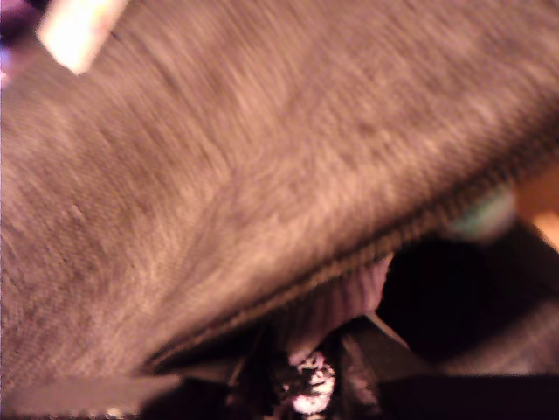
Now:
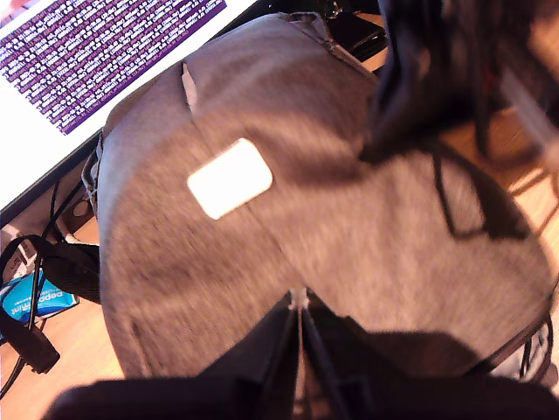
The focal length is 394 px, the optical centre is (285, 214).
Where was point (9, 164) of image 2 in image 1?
out of view
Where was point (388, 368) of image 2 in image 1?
on the gripper
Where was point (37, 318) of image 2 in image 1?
out of view
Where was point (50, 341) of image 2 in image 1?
out of view
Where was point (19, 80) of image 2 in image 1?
out of view
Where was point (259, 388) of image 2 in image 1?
on the gripper
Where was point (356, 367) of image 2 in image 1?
on the gripper
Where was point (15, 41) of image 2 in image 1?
out of view
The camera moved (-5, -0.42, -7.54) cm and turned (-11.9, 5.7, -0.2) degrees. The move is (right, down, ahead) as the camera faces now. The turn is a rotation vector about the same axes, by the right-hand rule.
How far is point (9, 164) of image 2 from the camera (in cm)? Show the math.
Match in image 1: out of view, so can't triangulate
Estimated depth ≈ 46.0 cm
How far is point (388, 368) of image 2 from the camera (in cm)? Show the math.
Match in image 1: it moves with the camera, so can't triangulate
Estimated depth ≈ 8.1 cm
